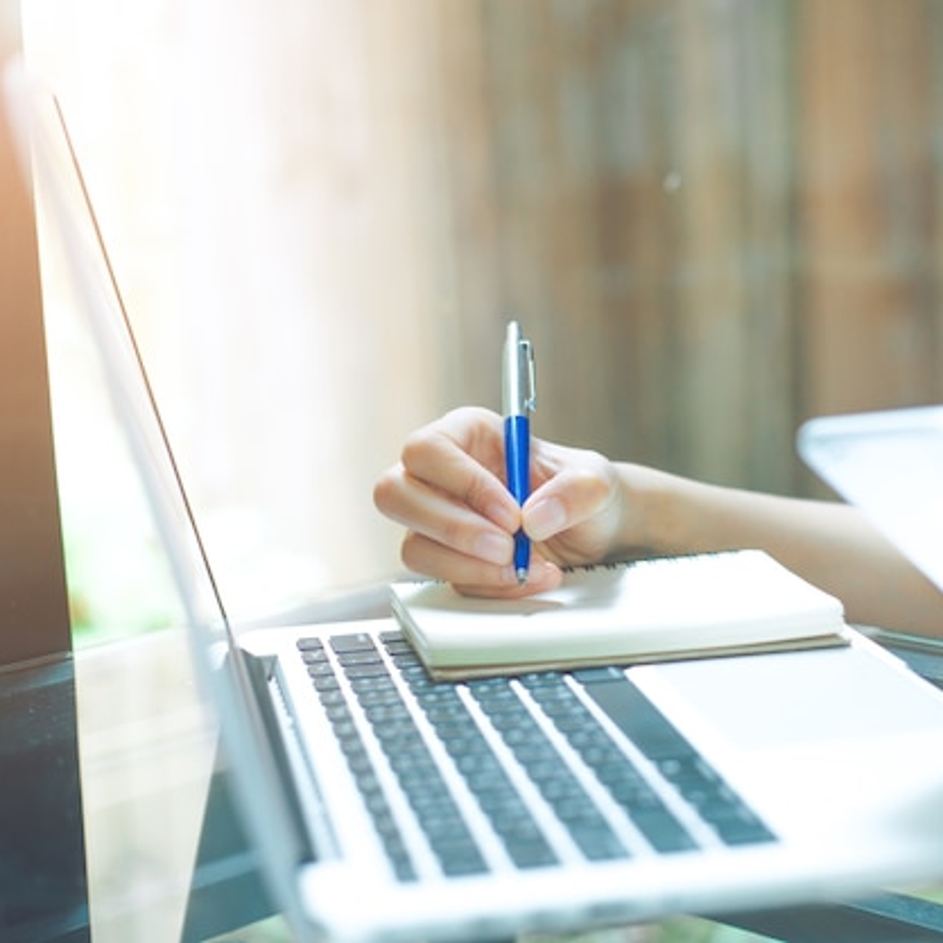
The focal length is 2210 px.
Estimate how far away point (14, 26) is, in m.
0.93
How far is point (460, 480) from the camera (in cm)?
89.2
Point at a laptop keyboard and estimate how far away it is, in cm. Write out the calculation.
Position in the image: (521, 763)
Edge pixels: (326, 708), (770, 835)
Size in the image = √((770 - 326)² + (835 - 708)²) = 462 px
True size ≈ 14.0 cm
Distance from the camera = focal length × true size / size in the image = 2210 × 14.0 / 462 = 67.0 cm
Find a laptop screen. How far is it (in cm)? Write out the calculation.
Position in the image: (161, 489)
Edge pixels: (32, 96), (290, 910)
Size in the image = √((290 - 32)² + (910 - 96)²) = 854 px
True size ≈ 28.7 cm
Distance from the camera = focal length × true size / size in the image = 2210 × 28.7 / 854 = 74.3 cm
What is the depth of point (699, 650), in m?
0.81
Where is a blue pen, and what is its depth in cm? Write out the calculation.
Position in the image: (518, 428)
Edge pixels: (516, 322), (521, 582)
Size in the image = √((521 - 516)² + (582 - 322)²) = 260 px
True size ≈ 11.0 cm
Distance from the camera = focal length × true size / size in the image = 2210 × 11.0 / 260 = 93.5 cm
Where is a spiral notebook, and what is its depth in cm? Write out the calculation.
Position in the image: (623, 618)
Edge pixels: (405, 632), (840, 604)
Size in the image = √((840 - 405)² + (632 - 604)²) = 436 px
True size ≈ 16.1 cm
Distance from the camera = focal length × true size / size in the image = 2210 × 16.1 / 436 = 81.6 cm
